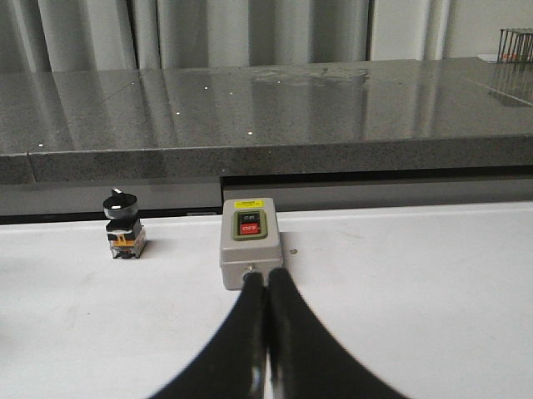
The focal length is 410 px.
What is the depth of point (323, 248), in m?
0.458
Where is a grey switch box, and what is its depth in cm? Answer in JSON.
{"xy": [251, 244], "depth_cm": 38.1}
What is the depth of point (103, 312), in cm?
37.7
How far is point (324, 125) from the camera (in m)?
0.566
